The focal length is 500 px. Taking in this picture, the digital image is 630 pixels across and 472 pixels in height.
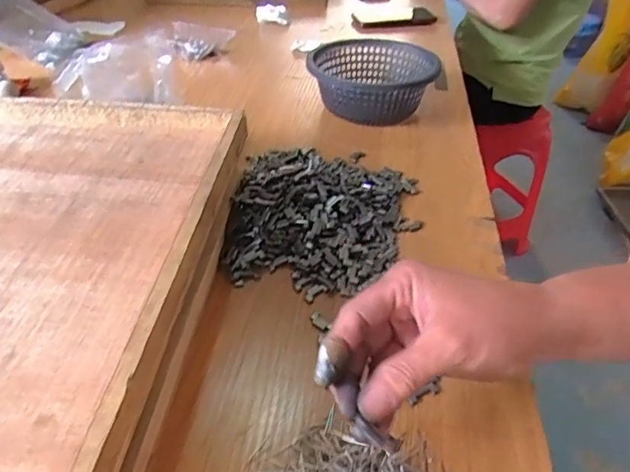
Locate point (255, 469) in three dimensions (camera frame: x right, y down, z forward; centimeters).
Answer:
(-3.5, 13.9, 29.4)

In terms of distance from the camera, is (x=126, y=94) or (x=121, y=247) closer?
(x=121, y=247)

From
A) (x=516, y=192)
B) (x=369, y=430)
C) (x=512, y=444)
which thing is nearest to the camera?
(x=369, y=430)

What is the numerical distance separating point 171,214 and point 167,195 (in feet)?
0.087

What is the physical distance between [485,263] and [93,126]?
0.395 metres

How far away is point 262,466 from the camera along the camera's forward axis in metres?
0.295

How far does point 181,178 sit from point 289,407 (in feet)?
0.695

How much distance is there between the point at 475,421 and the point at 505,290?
0.337ft

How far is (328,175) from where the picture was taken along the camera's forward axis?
495 millimetres

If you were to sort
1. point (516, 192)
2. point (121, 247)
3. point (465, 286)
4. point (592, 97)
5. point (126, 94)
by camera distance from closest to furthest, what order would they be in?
point (465, 286) → point (121, 247) → point (126, 94) → point (516, 192) → point (592, 97)

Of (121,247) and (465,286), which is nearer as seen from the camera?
(465,286)

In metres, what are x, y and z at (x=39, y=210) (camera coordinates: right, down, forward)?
(-0.211, -0.020, 0.381)

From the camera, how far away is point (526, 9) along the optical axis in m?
1.110

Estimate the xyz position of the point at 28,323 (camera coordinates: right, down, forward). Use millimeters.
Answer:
(-169, 52, 293)

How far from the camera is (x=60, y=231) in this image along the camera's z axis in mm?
362

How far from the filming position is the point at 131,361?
0.250 m

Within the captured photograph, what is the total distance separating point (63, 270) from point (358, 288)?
0.219m

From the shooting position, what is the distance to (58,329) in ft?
0.956

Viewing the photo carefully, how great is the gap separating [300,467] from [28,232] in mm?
252

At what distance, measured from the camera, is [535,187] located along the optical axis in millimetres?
1513

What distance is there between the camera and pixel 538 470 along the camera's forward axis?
0.298 metres

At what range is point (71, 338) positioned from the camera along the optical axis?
0.286 meters

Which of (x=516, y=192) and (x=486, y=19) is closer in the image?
(x=486, y=19)
